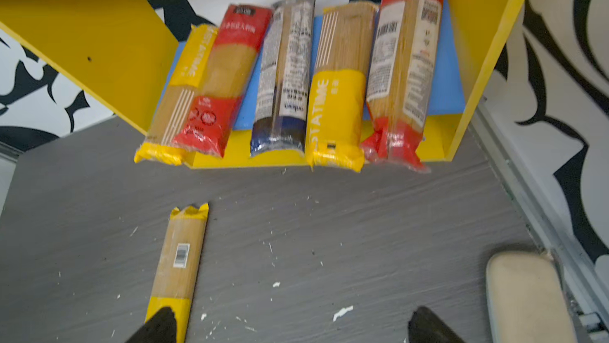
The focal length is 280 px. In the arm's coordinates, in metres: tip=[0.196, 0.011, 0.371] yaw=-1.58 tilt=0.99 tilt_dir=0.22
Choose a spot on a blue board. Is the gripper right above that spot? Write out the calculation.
Blue board: at (446, 103)
Spot straight below the gripper: (373, 317)
Gap right in the picture: about 0.128 m
Gap up in the picture: about 0.219 m
Picture right, in the arm's axes = (cos(yaw), sin(yaw)) = (cos(-1.58), sin(-1.58)) = (-0.009, -1.000)
Picture up, in the arm's axes = (-sin(yaw), cos(yaw)) = (1.000, -0.009)
Move = gap right * picture right + gap up * picture up = 0.128 * (-0.009, -1.000) + 0.219 * (1.000, -0.009) = (0.218, -0.130) m
New position = tip + move = (0.196, 0.011) + (0.218, -0.130) = (0.414, -0.119) m
Distance to move = sqrt(0.218^2 + (-0.130)^2) = 0.254 m
Lined up (within 0.02 m)? 0.254 >= 0.02, so no
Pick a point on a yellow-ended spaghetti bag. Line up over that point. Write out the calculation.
Yellow-ended spaghetti bag: at (157, 149)
Spot straight below the gripper: (373, 317)
Gap right in the picture: about -0.273 m
Gap up in the picture: about 0.209 m
Picture right, in the arm's axes = (cos(yaw), sin(yaw)) = (cos(-1.58), sin(-1.58)) = (-0.009, -1.000)
Picture up, in the arm's axes = (-sin(yaw), cos(yaw)) = (1.000, -0.009)
Move = gap right * picture right + gap up * picture up = -0.273 * (-0.009, -1.000) + 0.209 * (1.000, -0.009) = (0.211, 0.271) m
New position = tip + move = (0.196, 0.011) + (0.211, 0.271) = (0.407, 0.282) m
Distance to move = sqrt(0.211^2 + 0.271^2) = 0.343 m
Lined up to begin with (within 0.02 m)? 0.343 >= 0.02, so no
